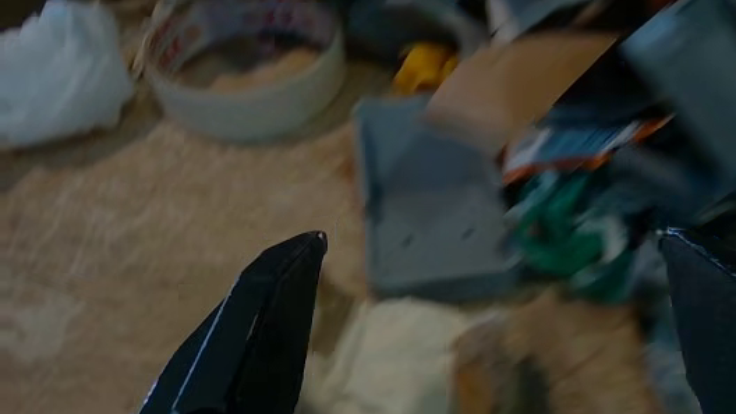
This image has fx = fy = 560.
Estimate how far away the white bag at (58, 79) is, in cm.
21.6
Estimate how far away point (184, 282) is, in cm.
16.4
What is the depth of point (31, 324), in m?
0.156
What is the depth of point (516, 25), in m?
0.209
